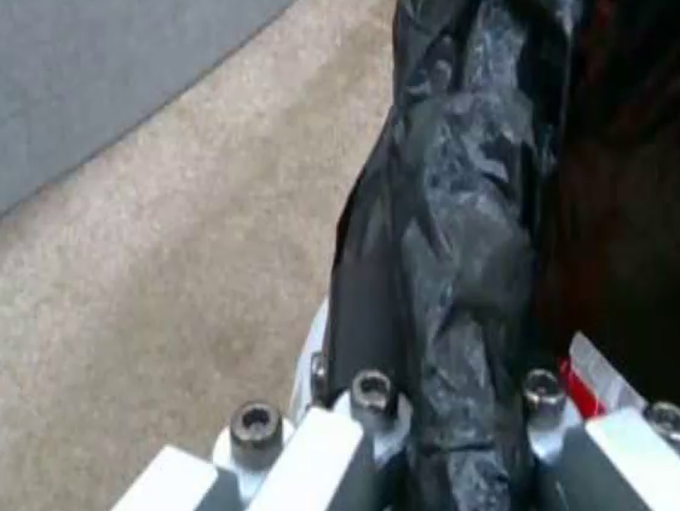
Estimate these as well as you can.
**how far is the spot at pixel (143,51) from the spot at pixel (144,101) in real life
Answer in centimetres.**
4.4

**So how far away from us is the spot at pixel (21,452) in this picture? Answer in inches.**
16.8

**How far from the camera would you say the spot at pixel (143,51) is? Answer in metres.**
0.546

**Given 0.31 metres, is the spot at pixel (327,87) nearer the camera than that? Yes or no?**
No

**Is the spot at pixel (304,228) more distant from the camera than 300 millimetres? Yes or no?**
Yes

